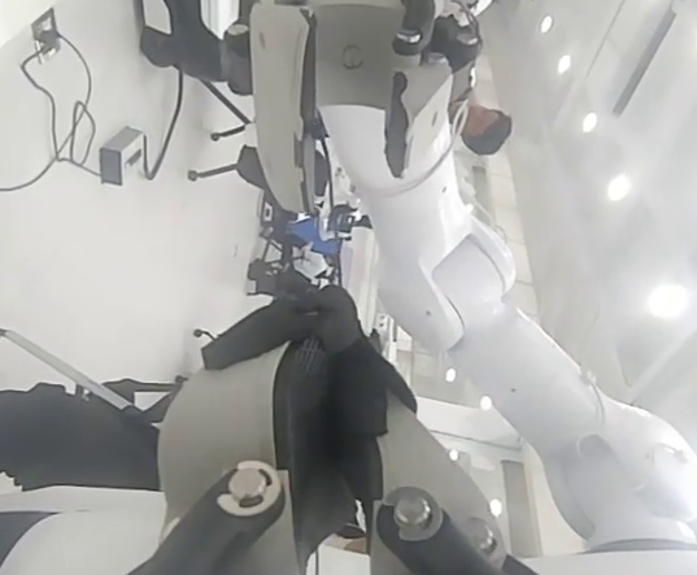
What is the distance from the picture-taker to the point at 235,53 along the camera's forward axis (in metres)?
0.216

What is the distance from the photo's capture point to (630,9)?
6.024 m

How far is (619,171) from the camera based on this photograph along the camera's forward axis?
5724 mm

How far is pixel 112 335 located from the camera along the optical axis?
2.484m

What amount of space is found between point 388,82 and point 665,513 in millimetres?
485

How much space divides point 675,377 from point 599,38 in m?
3.739

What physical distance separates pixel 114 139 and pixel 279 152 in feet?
7.104

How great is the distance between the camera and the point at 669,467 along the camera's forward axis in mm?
514

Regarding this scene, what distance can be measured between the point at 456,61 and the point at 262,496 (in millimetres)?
179

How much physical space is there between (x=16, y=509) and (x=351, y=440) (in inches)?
17.59

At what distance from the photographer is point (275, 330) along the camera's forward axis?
12.8 centimetres

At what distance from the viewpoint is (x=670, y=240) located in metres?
5.005

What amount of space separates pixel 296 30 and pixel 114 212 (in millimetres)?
2266

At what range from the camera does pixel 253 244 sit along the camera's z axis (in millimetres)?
5078

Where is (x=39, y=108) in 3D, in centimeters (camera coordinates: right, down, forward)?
(-87.1, -48.4, 170.8)

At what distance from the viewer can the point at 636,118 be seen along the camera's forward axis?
5669 millimetres

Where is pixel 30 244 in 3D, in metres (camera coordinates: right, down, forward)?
(-0.951, -0.111, 1.755)

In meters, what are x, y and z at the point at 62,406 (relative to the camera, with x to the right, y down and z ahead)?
(-0.500, 0.216, 0.988)
